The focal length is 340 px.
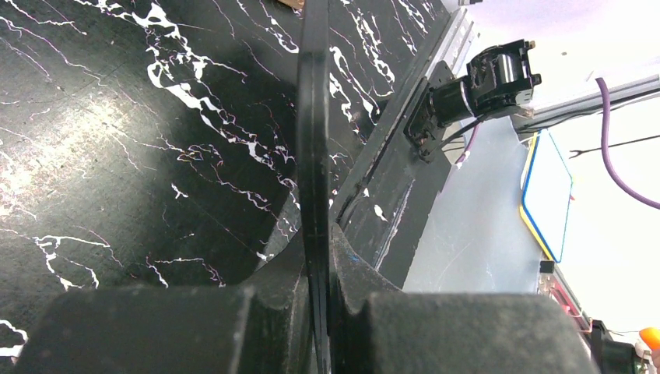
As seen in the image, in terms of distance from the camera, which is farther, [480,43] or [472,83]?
[480,43]

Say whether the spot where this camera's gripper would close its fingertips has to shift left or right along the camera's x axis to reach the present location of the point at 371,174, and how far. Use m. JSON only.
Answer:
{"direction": "right", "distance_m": 0.063}

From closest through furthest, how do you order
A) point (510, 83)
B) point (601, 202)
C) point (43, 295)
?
point (43, 295) → point (510, 83) → point (601, 202)

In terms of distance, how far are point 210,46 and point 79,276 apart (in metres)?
0.218

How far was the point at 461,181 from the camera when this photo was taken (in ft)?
1.875

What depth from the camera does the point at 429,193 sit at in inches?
19.72

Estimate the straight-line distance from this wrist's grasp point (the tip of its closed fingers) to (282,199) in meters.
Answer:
0.190

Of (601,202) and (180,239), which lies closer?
(180,239)

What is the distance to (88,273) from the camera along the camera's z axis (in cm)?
22.6

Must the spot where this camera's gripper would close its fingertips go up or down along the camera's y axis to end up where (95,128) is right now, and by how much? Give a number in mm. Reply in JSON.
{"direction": "up", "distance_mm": 63}

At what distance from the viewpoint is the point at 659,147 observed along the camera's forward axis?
2.406 m

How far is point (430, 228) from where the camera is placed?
0.493 metres

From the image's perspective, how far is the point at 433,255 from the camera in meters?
0.486

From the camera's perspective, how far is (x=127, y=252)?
0.242m

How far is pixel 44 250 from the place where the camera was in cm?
21.3

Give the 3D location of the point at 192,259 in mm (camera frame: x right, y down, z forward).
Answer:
(-106, 56, 271)

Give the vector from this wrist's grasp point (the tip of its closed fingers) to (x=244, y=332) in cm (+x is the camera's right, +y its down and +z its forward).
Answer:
(-0.6, -0.3, -11.5)

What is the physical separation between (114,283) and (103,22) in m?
0.197

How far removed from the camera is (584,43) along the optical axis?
632 millimetres

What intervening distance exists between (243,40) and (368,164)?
0.203m

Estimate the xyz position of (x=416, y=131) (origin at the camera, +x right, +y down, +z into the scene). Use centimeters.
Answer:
(13.7, -8.7, 49.7)

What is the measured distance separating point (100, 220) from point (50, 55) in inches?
4.69

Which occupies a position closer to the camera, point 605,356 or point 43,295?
point 43,295

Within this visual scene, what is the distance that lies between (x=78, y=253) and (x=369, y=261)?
28.6 centimetres

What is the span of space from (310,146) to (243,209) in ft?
0.828

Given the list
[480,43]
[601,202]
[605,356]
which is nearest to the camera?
[480,43]

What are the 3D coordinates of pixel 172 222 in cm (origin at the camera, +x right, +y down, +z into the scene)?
(-12.0, 2.5, 26.6)
